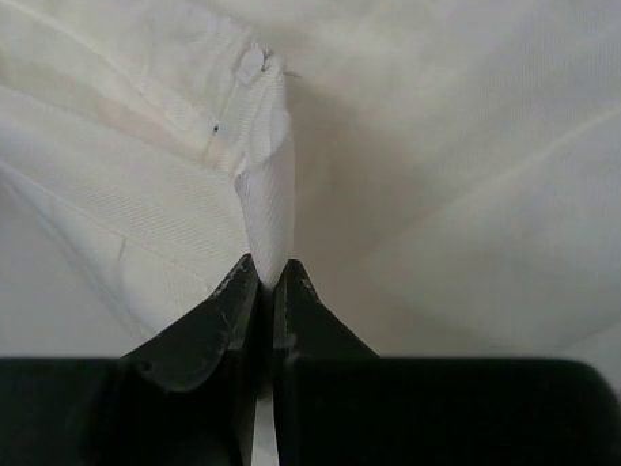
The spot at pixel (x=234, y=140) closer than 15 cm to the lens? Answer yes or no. no
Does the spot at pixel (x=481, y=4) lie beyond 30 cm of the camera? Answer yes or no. no
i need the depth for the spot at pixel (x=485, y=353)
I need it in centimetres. around 21.5 cm
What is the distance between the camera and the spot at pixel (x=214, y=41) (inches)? around 9.5 in
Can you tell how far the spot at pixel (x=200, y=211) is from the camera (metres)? around 0.242 m
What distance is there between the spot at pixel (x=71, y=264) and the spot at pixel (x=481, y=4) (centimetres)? around 26.8 cm
